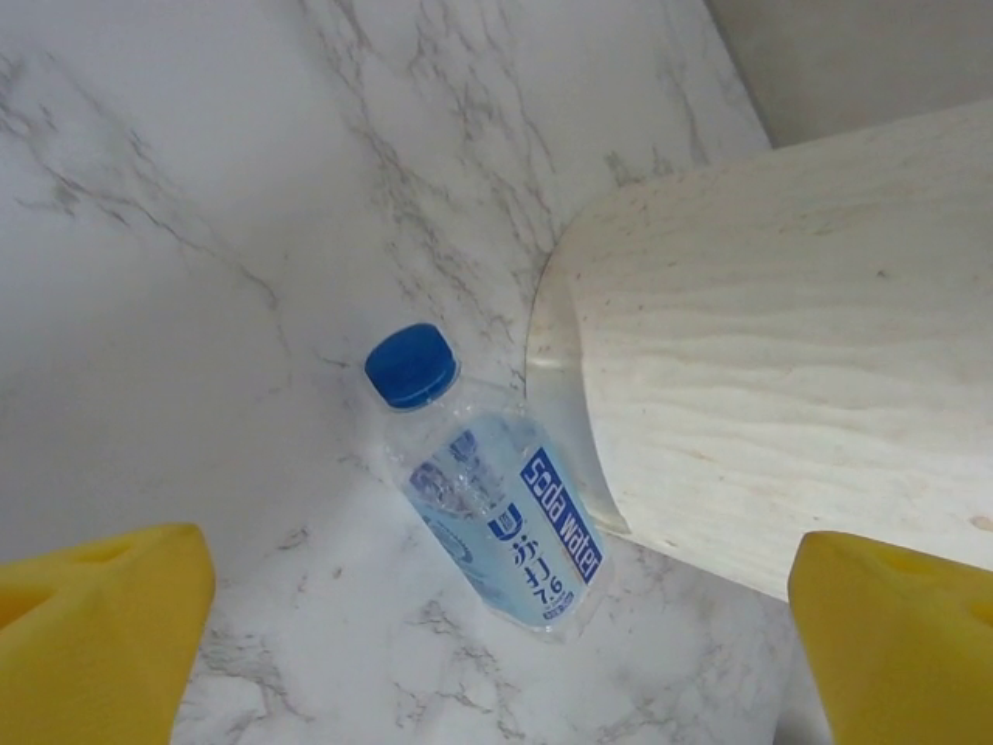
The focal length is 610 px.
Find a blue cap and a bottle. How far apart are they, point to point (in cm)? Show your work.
Blue cap: at (411, 365), depth ~ 22.5 cm
Bottle: at (500, 509), depth ~ 23.6 cm
Gap in the image plane ~ 6.5 cm
Depth gap = 23.6 - 22.5 = 1.1 cm
Straight-line distance = sqrt(gap in the image plane**2 + depth gap**2) = sqrt(6.5**2 + 1.1**2) = 6.6 cm
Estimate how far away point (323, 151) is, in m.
0.23
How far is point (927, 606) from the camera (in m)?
0.07
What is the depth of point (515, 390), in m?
0.32
